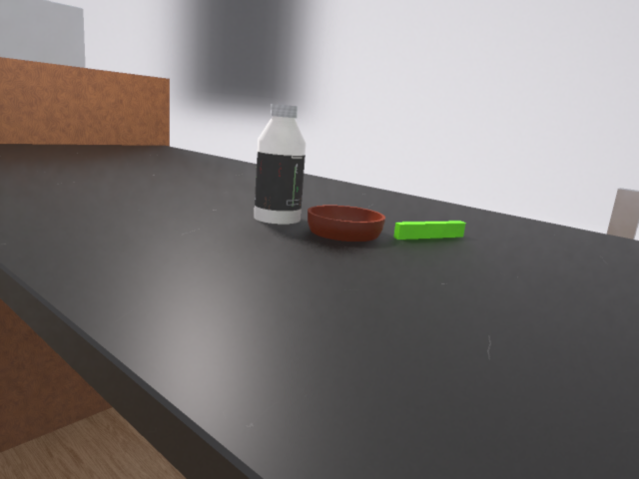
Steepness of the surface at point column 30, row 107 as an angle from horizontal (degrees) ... 90°
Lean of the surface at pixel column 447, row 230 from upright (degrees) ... 0°
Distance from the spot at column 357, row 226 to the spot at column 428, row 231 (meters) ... 0.098m
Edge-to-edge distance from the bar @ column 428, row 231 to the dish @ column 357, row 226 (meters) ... 0.012m
